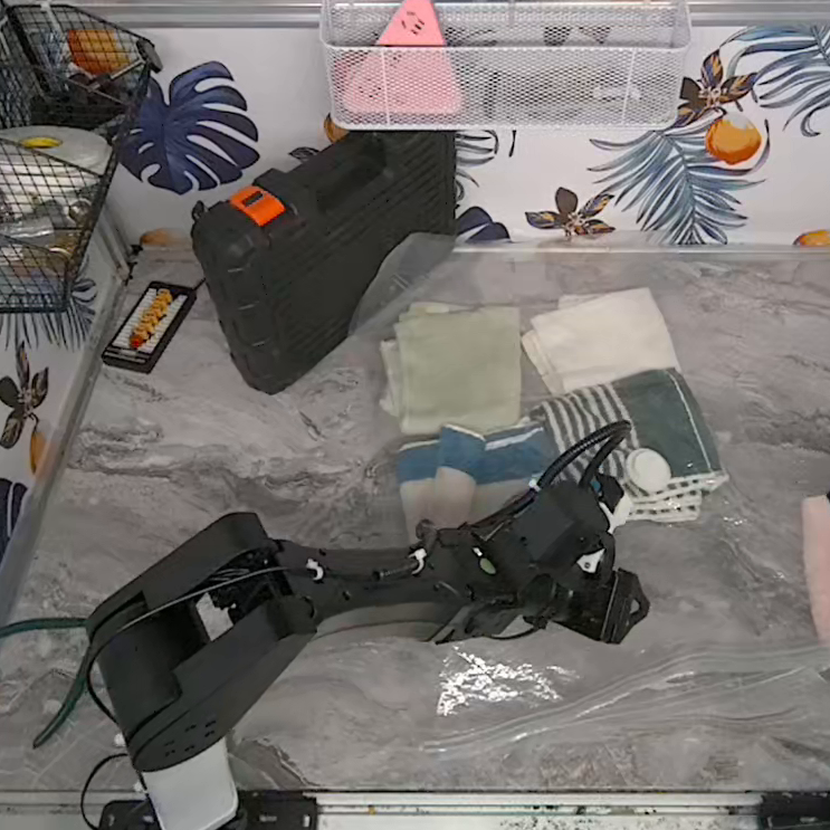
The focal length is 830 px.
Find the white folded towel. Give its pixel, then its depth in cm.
(591, 339), 111.9 cm
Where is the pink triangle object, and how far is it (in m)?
(410, 70), 0.906 m
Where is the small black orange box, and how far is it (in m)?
(141, 340), 1.112 m
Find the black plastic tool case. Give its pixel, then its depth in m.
(292, 259), 0.923 m
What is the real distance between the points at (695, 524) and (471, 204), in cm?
55.3
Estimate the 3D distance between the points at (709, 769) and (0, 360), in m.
0.91
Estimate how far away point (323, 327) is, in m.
1.05
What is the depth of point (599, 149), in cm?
113.5
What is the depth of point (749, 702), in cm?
84.5
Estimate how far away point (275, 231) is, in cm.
88.5
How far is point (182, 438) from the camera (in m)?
1.04
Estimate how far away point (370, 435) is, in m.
1.04
